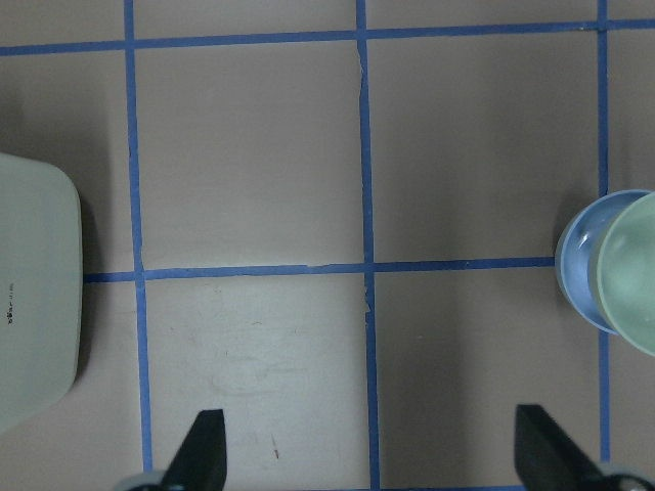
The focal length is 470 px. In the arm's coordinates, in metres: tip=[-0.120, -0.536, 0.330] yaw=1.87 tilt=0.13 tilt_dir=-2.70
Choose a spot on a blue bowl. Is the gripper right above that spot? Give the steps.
Blue bowl: pixel (580, 234)
Going straight down, the gripper lands at: (351, 308)
Gap right in the image ≈ 0.214 m
Gap up in the image ≈ 0.071 m
Image right, in the arm's axes = (cos(yaw), sin(yaw)) = (cos(1.87), sin(1.87)) = (-0.295, 0.956)
Image up, in the arm's axes = (-sin(yaw), cos(yaw)) = (-0.956, -0.295)
Move = gap right × image right + gap up × image up = 0.214 × (-0.295, 0.956) + 0.071 × (-0.956, -0.295) = (-0.131, 0.184) m
Goal = tip + move = (-0.120, -0.536) + (-0.131, 0.184) = (-0.251, -0.352) m
Length of the move = √((-0.131)² + 0.184²) = 0.226 m
Lined up (within 0.02 m)? 0.226 ≥ 0.02, so no
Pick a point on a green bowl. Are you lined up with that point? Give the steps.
Green bowl: pixel (621, 263)
Going straight down, the gripper lands at: (351, 308)
Gap right in the image ≈ 0.269 m
Gap up in the image ≈ 0.042 m
Image right, in the arm's axes = (cos(yaw), sin(yaw)) = (cos(1.87), sin(1.87)) = (-0.295, 0.956)
Image up, in the arm's axes = (-sin(yaw), cos(yaw)) = (-0.956, -0.295)
Move = gap right × image right + gap up × image up = 0.269 × (-0.295, 0.956) + 0.042 × (-0.956, -0.295) = (-0.120, 0.245) m
Goal = tip + move = (-0.120, -0.536) + (-0.120, 0.245) = (-0.240, -0.291) m
Length of the move = √((-0.120)² + 0.245²) = 0.273 m
Lined up (within 0.02 m)? 0.273 ≥ 0.02, so no
